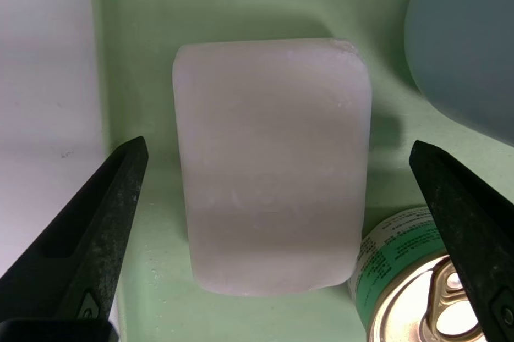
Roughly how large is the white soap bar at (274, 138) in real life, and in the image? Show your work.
Real span ≈ 8.3 cm
Edges: (269, 40), (283, 293)
Apparent span = √((283 − 269)² + (293 − 40)²) = 253 px
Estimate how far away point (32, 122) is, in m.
0.133
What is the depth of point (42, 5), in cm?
12.2
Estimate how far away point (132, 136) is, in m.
0.133
